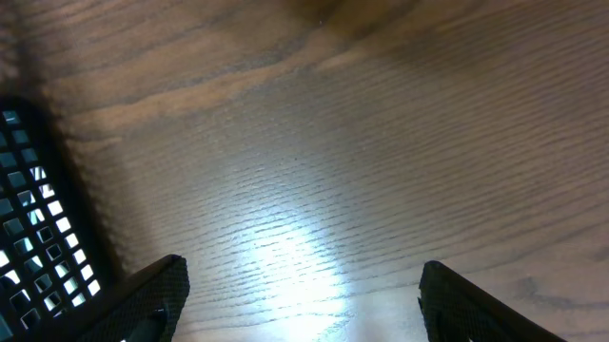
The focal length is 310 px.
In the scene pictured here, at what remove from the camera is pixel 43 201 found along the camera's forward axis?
7.54 inches

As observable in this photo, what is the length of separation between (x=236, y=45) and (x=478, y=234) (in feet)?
0.668

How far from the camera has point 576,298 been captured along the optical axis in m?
0.218

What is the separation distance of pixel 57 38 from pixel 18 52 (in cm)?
3.0

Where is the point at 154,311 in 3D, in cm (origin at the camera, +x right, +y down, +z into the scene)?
(-3.6, 3.4, 7.4)

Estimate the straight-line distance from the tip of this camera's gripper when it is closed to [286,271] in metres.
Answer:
0.139

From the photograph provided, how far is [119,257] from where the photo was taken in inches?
9.18

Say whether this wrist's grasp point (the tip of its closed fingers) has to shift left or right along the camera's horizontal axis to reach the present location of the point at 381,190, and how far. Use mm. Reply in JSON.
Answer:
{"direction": "right", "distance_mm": 54}

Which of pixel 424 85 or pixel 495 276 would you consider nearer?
pixel 424 85

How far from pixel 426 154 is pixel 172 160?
0.560 ft

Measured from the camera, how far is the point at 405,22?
0.598ft

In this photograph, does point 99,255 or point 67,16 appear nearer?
point 67,16

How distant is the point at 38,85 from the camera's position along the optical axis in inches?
8.09

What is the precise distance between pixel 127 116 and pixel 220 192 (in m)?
0.080

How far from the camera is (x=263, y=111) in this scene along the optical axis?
200mm

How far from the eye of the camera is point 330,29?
0.609 feet

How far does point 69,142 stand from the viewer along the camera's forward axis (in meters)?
0.214

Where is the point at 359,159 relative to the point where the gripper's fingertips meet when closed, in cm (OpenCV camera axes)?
(3.8, -4.2, 10.9)

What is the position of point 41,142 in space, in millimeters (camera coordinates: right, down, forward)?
(-172, -18, 202)

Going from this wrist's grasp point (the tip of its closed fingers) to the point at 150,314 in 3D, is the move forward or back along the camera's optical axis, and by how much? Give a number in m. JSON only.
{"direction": "back", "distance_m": 0.022}

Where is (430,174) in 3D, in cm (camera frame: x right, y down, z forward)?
(8.5, 0.3, 20.3)

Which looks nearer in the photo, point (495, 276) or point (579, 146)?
point (579, 146)

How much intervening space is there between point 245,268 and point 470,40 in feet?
0.697

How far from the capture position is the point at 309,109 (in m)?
0.198

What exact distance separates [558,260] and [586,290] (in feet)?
0.105
